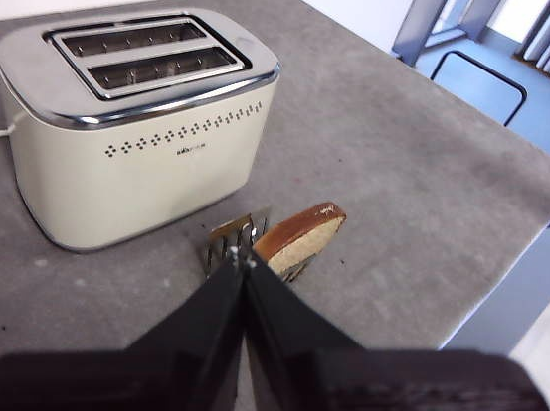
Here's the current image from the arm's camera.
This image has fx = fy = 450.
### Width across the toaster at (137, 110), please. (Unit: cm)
The real width of the toaster at (137, 110) is roughly 25.0 cm.

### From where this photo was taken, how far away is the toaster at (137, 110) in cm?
Along the camera's viewing axis, the toaster at (137, 110) is 35.5 cm out.

